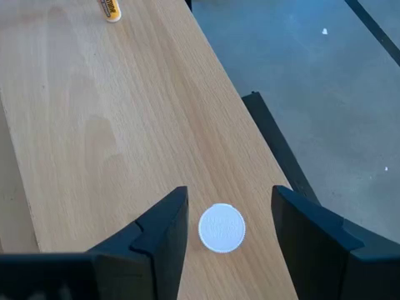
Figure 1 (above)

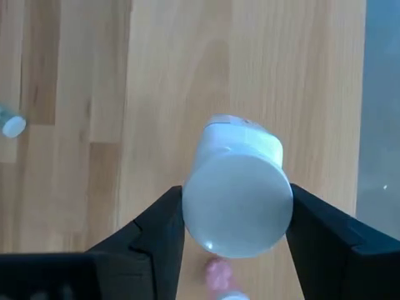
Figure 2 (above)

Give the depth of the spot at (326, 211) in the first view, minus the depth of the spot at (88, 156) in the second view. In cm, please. -27.1 centimeters.
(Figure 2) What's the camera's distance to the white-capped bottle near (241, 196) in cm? Approximately 9.0 centimeters.
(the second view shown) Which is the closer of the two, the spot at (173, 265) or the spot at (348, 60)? The spot at (173, 265).
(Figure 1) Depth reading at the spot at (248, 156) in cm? Approximately 22.6 centimeters.
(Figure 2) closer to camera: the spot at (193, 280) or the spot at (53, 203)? The spot at (193, 280).
